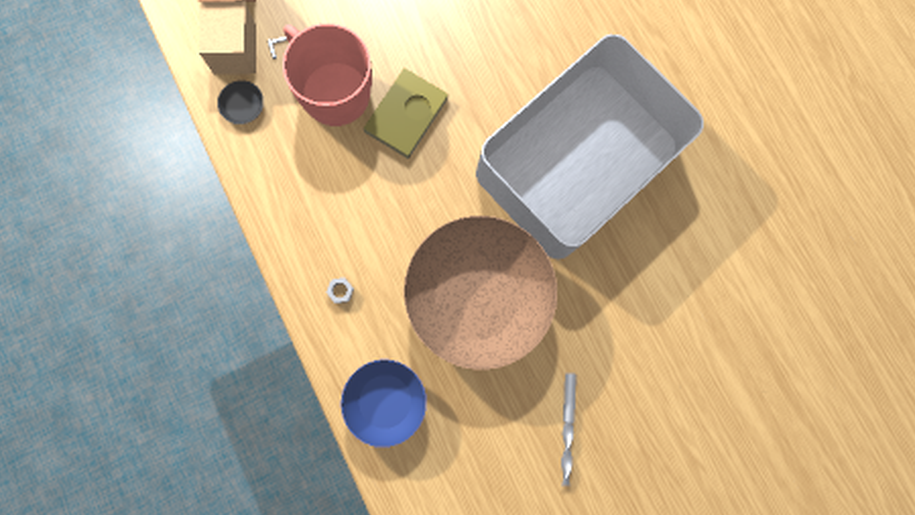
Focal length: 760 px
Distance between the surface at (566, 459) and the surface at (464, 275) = 22.5 centimetres
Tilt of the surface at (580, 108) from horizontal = 0°
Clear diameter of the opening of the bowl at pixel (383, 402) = 8.6 centimetres
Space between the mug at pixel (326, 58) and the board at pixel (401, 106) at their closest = 1.1 centimetres
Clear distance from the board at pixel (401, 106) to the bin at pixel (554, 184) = 7.2 centimetres
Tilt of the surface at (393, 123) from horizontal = 1°
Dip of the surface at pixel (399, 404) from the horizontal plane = 2°
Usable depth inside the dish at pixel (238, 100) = 0.9 centimetres
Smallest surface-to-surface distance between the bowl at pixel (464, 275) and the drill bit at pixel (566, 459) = 6.0 centimetres
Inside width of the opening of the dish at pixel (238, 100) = 5.0 centimetres
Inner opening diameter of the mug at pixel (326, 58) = 8.8 centimetres
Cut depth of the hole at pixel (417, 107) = 0.6 centimetres
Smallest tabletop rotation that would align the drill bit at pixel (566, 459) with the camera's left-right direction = 86°
